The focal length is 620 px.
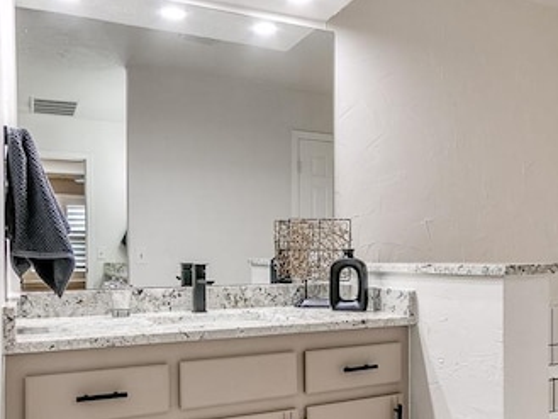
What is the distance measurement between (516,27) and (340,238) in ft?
4.59

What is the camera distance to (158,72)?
8.04 feet

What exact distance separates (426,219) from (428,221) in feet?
0.04

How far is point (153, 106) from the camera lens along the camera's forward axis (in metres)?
2.44

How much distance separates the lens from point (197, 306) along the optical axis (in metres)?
2.31

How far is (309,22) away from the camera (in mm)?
2586

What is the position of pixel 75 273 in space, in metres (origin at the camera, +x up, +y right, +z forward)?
(-0.23, -0.70, 2.28)

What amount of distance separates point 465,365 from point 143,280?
1.21 metres

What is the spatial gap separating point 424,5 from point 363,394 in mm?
1756

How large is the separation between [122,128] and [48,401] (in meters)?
1.09

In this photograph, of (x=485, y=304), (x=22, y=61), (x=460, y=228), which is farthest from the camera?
(x=460, y=228)

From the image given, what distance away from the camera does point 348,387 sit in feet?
6.27

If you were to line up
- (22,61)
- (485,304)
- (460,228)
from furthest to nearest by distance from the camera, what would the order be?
(460,228)
(22,61)
(485,304)

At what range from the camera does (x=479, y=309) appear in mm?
1689

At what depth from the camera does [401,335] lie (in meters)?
2.00

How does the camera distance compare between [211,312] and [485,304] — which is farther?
[211,312]

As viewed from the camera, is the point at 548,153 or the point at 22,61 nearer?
the point at 22,61

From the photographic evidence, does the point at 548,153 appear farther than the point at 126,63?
Yes

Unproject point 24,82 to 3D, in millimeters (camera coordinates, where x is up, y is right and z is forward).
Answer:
(414, -832, 2266)

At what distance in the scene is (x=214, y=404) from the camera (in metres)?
1.76

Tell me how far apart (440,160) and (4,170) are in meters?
1.74

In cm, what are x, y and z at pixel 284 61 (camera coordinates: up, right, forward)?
(59, 3, 259)

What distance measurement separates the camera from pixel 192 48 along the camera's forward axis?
8.14 ft
